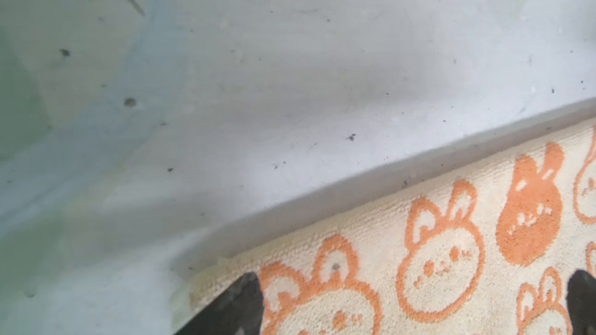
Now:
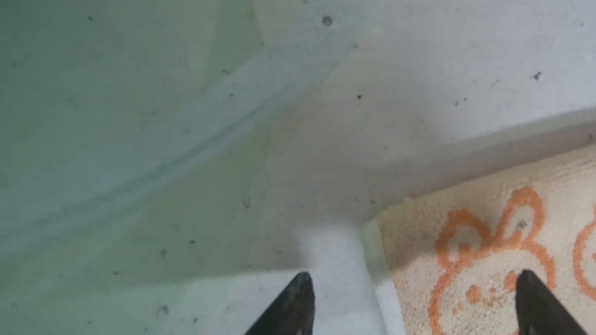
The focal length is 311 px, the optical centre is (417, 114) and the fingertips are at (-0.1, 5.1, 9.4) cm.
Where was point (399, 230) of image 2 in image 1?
[213, 290]
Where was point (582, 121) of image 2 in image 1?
[396, 170]
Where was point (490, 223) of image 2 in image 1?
[304, 271]
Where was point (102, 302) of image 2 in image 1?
out of view
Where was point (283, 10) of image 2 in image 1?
[77, 94]
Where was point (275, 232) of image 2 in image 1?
[69, 319]
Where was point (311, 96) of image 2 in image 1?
[114, 173]
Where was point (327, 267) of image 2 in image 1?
out of view
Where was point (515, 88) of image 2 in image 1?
[332, 149]
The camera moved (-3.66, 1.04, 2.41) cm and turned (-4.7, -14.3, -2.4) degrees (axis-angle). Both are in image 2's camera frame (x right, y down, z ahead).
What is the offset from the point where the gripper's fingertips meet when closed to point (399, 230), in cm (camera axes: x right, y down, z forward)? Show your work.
Same point in image 1: (213, 290)
Lens distortion: small
With the camera's turn undone = (213, 290) rotated by (4.7, 14.3, 2.4) degrees = (310, 234)
Parallax in x = 310 - 399 = -89 px
Pixels from centre = 310 - 417 = -107 px
Depth = (focal length * move right - pixels from centre * move ahead) / parallax = (311 * (-3.66) - (-107) * 2.41) / (-89) = (-1138.26 - (-257.87)) / (-89) = -880.39 / (-89) = 9.9 cm
Right of the camera ~ -0.6 cm
Down from the camera ~ 3.4 cm
Offset = (right, down, depth) - fingertips = (-0.6, 3.4, 9.9) - (-0.1, 5.1, 9.4) = (-0.5, -1.7, 0.5) cm
Between the fingers? maybe
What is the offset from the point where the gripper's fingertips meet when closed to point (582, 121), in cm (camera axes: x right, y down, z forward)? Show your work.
Same point in image 1: (396, 170)
Lens distortion: small
With the camera's turn undone = (396, 170) rotated by (4.7, 14.3, 2.4) degrees = (472, 145)
Parallax in x = 472 - 582 = -110 px
Pixels from centre = 472 - 417 = 55 px
Depth = (focal length * move right - pixels from centre * move ahead) / parallax = (311 * (-3.66) - 55 * 2.41) / (-110) = (-1138.26 - 132.55) / (-110) = -1270.81 / (-110) = 11.6 cm
Right of the camera = (x - centre x) * depth / focal length = (582 - 417) * 11.6 / 311 = 6.2 cm
Down from the camera = (y - centre y) * depth / focal length = (121 - 114) * 11.6 / 311 = 0.3 cm
Offset = (right, down, depth) - fingertips = (6.2, 0.3, 11.6) - (-0.1, 5.1, 9.4) = (6.3, -4.8, 2.2) cm
Between the fingers? no
